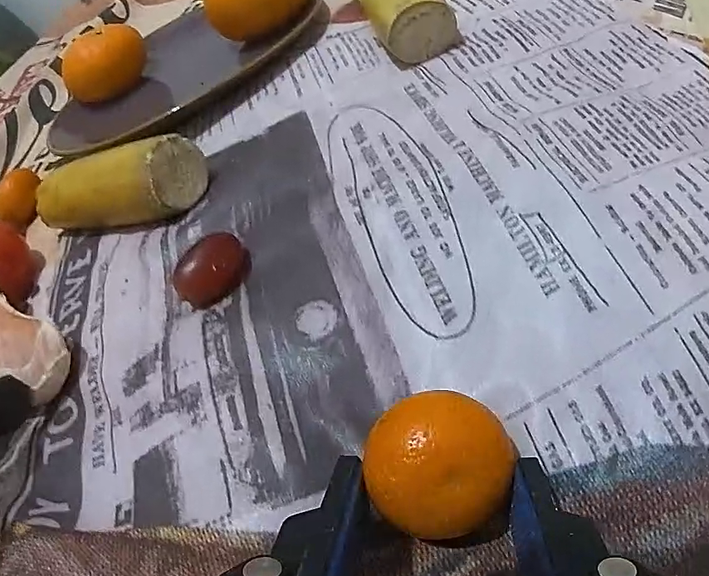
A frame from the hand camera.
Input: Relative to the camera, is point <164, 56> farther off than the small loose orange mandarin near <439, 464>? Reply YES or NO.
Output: YES
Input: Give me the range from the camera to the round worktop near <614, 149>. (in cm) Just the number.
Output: 15.4
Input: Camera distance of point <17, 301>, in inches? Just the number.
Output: 8.8
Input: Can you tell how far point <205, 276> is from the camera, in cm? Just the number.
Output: 16.9
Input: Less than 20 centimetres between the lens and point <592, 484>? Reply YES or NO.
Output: YES
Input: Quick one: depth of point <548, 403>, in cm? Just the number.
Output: 11.9
